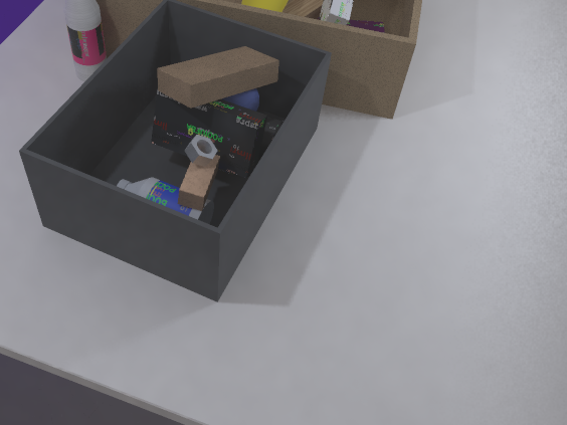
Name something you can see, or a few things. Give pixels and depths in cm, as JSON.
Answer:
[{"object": "nut", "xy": [203, 155], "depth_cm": 93.8}, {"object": "box", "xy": [217, 75], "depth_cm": 95.9}]

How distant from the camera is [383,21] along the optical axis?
1.399m

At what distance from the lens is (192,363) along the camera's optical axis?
0.890 m

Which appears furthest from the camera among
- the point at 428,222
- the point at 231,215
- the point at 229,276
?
the point at 428,222

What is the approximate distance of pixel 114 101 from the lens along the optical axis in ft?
3.461

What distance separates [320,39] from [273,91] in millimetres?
119

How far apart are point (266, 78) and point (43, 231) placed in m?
0.418

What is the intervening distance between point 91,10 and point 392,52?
1.676 ft

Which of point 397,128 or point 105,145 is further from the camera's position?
point 397,128

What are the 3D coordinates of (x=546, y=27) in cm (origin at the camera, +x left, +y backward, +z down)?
(-56.6, -144.4, -39.9)

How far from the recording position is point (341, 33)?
1.101 meters

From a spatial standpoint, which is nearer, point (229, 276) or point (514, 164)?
point (229, 276)

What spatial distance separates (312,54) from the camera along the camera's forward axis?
1.065 metres

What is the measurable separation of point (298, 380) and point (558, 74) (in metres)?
0.864

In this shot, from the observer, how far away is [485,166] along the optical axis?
117.1 centimetres

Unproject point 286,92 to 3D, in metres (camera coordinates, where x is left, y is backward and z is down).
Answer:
(-0.004, -1.147, -0.208)

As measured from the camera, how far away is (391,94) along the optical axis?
117.9cm

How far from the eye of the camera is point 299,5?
1331mm
